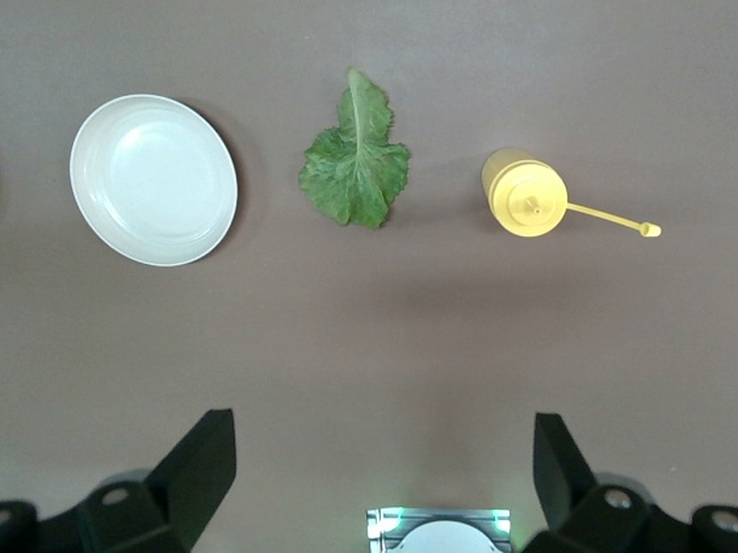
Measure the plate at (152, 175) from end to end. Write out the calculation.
Actual span ~ 20.2 cm
Endpoints: (89, 116), (217, 243)
Apparent span = sqrt((217 - 89)**2 + (243 - 116)**2) = 180 px
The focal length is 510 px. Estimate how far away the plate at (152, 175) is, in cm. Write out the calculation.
Distance from the camera = focal length * actual span / apparent span = 510 * 20.2 / 180 = 57.2 cm
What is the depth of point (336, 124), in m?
0.578
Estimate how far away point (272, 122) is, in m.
0.581
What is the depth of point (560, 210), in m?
0.420
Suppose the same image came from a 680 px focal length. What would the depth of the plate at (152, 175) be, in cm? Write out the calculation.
Distance from the camera = focal length * actual span / apparent span = 680 * 20.2 / 180 = 76.3 cm
